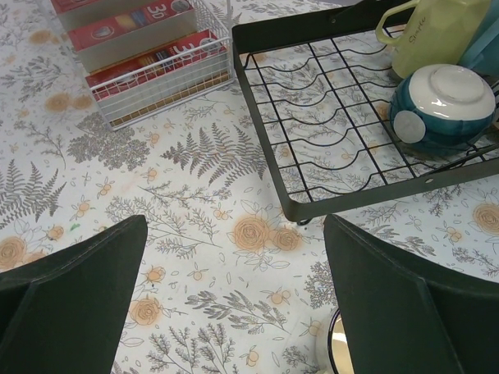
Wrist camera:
Query: Euclidean distance, fingertips → the yellow-green mug at (437, 25)? Roughly is fine. Use a full sentence.
Result: The yellow-green mug at (437, 25) is located 0.39 metres from the end effector's fingertips.
Query: How far does the TCP still need to travel forward to reach the level of the blue bowl at (441, 103)? Roughly is fine. Use a full sentence.
Result: Along where the gripper points, the separation between its tips and the blue bowl at (441, 103) is 0.21 metres.
Query: The gripper must shift which way to line up with the blue bowl at (441, 103), left or right? Use a full sentence.
Result: Aligning the TCP with the blue bowl at (441, 103) requires a shift to the right.
